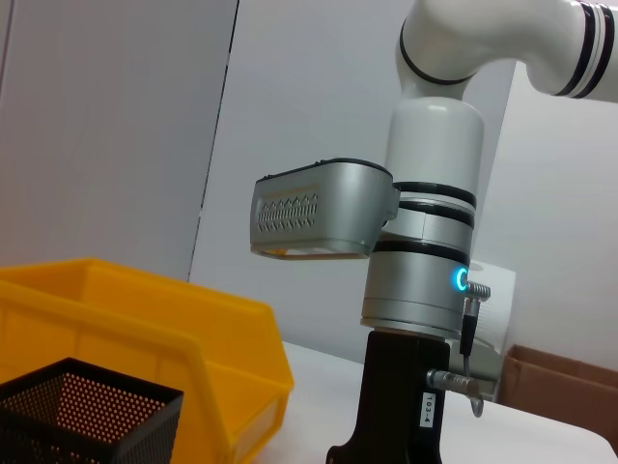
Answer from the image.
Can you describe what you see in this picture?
A white and silver robot arm with a black end piece hangs over a white surface, with a yellow bin and a black mesh container on the left and a brown box on the right, in front of pale panels.
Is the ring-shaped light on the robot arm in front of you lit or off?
Lit, glowing blue
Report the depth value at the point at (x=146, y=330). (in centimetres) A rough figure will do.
38
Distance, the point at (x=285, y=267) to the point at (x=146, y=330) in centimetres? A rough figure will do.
49
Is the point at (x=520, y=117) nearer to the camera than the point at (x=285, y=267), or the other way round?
point at (x=285, y=267)
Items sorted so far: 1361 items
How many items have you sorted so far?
I have sorted 1361 items so far.
